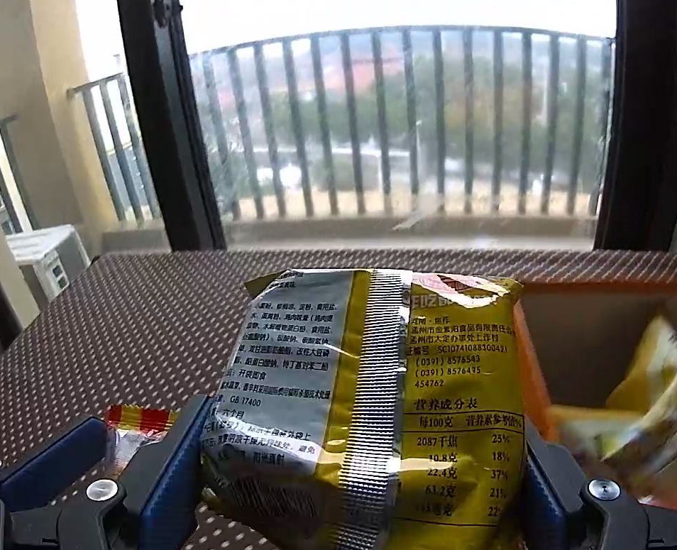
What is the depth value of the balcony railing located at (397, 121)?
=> 69.5 cm
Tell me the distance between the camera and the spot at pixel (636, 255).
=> 49.6 cm
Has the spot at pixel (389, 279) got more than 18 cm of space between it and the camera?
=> Nope
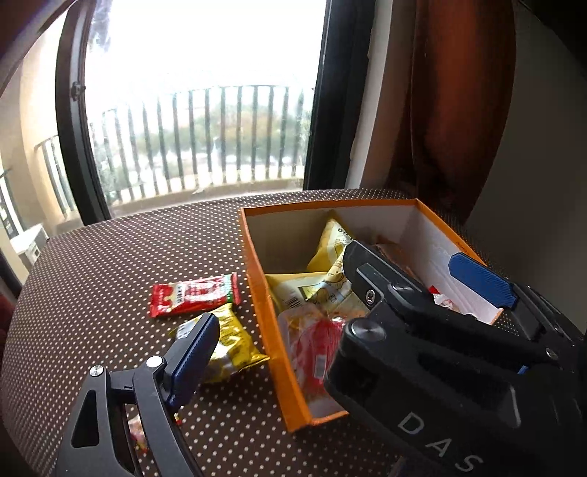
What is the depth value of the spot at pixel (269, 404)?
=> 20.3 cm
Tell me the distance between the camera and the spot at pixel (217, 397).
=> 20.1 cm
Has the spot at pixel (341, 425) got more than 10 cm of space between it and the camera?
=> Yep
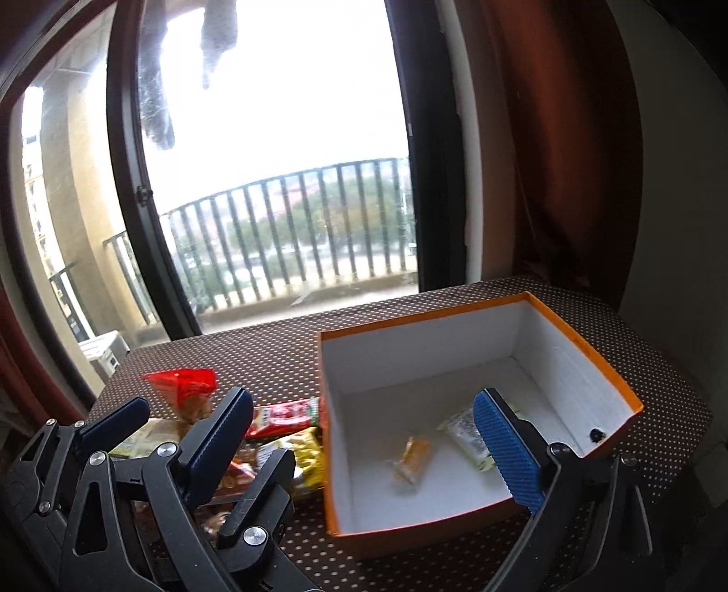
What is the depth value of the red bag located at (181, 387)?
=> 28.1 cm
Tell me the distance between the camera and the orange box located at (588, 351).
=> 23.3 cm
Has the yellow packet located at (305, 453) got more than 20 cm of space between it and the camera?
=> Yep
